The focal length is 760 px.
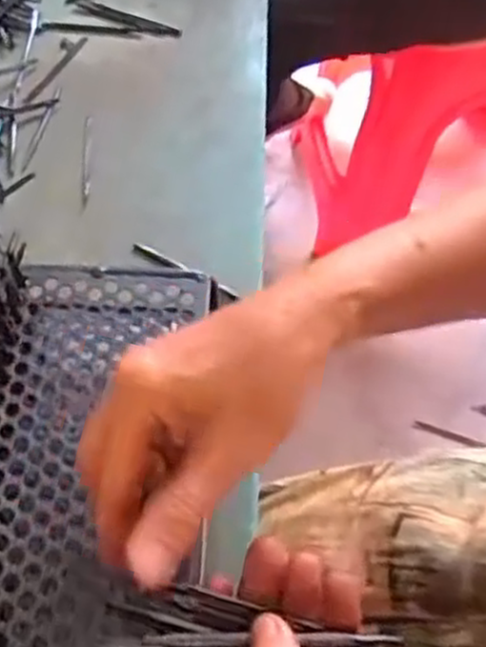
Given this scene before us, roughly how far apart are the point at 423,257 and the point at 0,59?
1.536 feet

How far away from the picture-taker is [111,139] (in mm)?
603

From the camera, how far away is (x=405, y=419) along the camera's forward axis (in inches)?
45.68

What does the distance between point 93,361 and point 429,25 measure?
656mm

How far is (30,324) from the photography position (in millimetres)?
415

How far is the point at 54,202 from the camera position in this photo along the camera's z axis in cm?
55.5

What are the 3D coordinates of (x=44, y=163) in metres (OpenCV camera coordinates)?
(-0.153, -0.124, 0.559)

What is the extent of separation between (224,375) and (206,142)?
34.9 cm

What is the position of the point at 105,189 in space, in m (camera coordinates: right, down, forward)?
(-0.107, -0.105, 0.573)

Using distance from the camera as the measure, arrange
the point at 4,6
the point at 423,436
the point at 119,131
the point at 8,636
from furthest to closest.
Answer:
the point at 423,436 > the point at 4,6 > the point at 119,131 > the point at 8,636

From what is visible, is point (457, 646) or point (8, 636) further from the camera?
point (457, 646)

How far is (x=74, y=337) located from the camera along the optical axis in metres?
0.420

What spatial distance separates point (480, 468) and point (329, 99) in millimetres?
874

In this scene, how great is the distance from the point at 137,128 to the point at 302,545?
0.336 m

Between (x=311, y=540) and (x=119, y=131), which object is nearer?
(x=311, y=540)

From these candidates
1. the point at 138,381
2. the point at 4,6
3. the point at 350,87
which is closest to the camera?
the point at 138,381

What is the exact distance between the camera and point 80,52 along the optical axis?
0.654 meters

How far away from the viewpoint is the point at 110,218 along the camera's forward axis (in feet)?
1.849

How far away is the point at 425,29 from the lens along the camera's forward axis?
871 millimetres

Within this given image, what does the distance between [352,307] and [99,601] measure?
0.170m

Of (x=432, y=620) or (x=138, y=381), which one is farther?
(x=432, y=620)

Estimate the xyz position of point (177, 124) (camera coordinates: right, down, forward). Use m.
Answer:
(-0.054, -0.167, 0.613)

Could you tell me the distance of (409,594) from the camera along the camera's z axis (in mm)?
472
